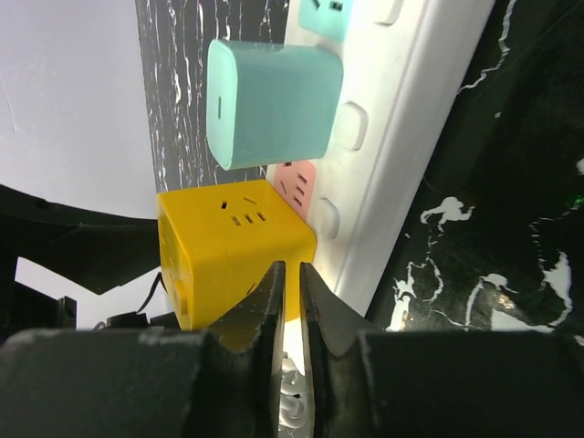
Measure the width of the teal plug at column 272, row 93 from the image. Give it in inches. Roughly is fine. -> 2
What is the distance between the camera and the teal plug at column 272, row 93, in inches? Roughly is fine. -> 5
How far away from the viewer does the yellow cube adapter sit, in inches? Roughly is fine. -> 6
